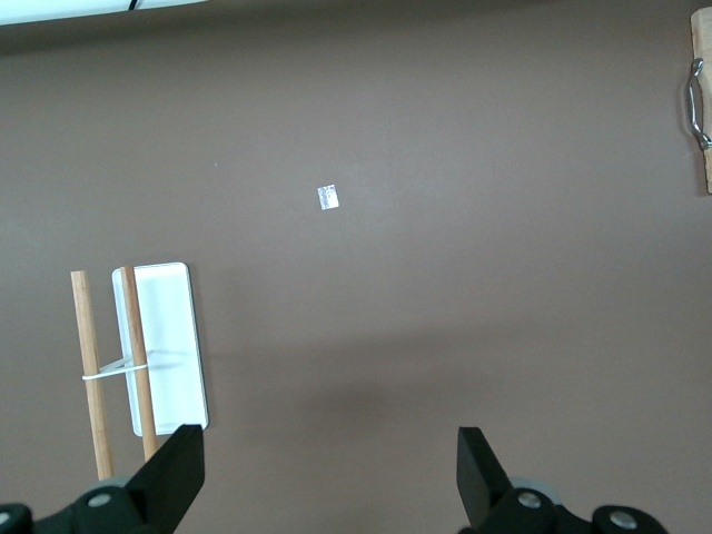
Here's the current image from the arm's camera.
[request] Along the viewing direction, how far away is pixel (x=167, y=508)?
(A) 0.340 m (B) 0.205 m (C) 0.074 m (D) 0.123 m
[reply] D
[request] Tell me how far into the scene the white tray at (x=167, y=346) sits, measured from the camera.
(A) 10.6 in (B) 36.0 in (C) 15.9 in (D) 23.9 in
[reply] D
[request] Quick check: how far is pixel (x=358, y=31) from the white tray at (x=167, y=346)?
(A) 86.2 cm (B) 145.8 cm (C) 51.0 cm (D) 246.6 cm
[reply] C
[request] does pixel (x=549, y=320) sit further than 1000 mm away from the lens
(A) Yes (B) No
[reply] B
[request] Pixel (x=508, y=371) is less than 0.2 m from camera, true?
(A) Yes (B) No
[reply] B
